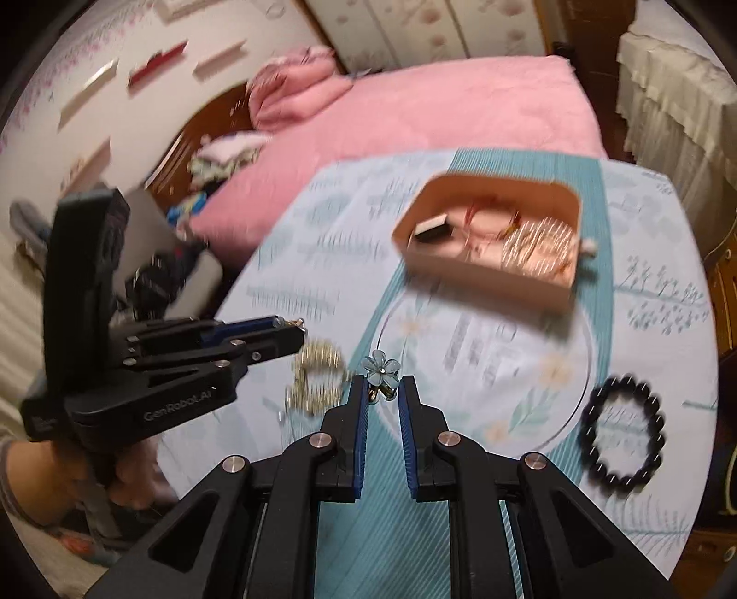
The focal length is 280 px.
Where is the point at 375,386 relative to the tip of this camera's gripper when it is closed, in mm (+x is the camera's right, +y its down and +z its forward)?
(-3, -5, -2)

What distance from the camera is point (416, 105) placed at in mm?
899

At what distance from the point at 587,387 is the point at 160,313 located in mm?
1396

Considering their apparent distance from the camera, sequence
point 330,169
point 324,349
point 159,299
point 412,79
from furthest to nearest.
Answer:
point 412,79
point 159,299
point 330,169
point 324,349

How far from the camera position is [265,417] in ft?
0.920

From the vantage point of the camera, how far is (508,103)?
0.677 meters

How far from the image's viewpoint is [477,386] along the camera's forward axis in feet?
0.709

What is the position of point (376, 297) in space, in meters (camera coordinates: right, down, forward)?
(-0.004, -0.021, 0.303)

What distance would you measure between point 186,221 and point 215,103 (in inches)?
44.54

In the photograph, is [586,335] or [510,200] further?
[510,200]

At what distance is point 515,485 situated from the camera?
0.200 ft

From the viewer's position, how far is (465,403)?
0.700 ft

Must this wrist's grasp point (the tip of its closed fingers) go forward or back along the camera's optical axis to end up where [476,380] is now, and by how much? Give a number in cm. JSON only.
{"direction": "forward", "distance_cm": 9.0}

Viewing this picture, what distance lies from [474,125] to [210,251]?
1143 millimetres

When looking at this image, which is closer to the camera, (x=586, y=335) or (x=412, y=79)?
(x=586, y=335)

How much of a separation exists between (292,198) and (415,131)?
45.2 cm

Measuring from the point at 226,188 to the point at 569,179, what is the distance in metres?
1.541

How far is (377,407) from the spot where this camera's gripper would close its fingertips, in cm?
11.9

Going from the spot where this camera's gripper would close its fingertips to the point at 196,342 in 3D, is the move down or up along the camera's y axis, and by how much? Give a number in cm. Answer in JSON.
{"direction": "up", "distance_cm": 2.0}

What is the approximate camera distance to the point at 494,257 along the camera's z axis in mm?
268

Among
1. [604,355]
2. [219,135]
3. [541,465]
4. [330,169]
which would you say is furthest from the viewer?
[219,135]

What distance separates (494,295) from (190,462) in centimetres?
43.6

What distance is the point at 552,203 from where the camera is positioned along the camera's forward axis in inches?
9.77

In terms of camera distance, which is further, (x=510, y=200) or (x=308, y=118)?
(x=308, y=118)

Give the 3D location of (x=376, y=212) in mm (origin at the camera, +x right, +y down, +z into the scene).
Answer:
(-6, -149, 382)

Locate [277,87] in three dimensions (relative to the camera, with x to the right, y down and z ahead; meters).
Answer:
(-0.666, -1.483, 1.282)

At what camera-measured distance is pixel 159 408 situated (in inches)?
3.10
